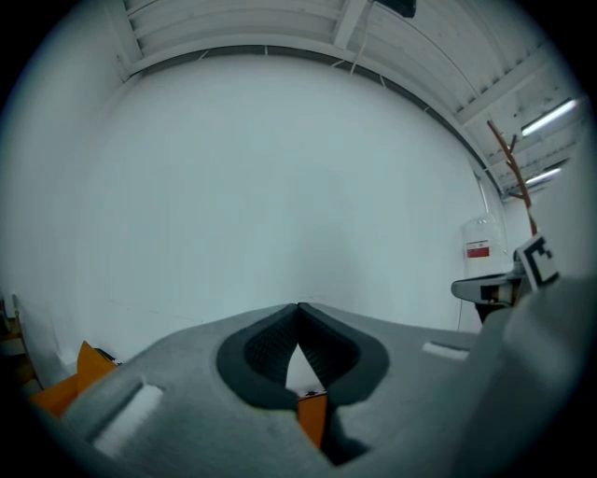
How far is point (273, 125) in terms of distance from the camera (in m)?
0.50

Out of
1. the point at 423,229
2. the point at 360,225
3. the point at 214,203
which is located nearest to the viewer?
the point at 214,203

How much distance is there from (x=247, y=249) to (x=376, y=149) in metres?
0.74

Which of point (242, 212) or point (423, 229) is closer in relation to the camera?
point (242, 212)

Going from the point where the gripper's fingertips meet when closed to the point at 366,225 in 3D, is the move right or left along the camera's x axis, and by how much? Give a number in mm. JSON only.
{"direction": "right", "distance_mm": 244}

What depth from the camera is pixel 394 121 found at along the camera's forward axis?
697 mm

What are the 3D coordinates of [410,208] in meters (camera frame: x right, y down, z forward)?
(0.536, -0.132, 0.559)

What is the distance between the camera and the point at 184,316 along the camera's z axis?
0.33 m

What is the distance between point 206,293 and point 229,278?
0.09 m

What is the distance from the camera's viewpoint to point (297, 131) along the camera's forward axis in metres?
0.52

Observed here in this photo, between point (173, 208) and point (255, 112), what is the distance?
533mm

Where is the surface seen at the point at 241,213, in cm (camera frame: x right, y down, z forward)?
(-17.7, -7.2, 41.8)

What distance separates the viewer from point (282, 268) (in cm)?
41.3

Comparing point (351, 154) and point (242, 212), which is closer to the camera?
point (242, 212)

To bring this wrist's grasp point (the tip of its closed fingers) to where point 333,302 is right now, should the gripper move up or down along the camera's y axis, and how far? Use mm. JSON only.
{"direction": "down", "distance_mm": 158}

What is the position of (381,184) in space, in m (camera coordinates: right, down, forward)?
(0.363, -0.228, 0.544)

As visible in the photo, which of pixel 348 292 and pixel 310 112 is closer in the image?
pixel 348 292

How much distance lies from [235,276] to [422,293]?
30.43 inches

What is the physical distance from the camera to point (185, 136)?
425 mm

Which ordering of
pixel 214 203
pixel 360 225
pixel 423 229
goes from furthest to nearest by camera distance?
pixel 423 229
pixel 360 225
pixel 214 203

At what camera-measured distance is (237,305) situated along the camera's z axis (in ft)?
1.21

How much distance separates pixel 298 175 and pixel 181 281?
0.52m

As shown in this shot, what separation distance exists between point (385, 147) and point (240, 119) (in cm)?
73.0

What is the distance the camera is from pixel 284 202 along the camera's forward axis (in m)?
0.45

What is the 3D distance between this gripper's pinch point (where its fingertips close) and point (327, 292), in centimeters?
34.9

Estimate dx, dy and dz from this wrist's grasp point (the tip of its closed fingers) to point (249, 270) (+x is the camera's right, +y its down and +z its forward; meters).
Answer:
(-0.150, 0.046, 0.284)

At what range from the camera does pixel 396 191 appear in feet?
1.83
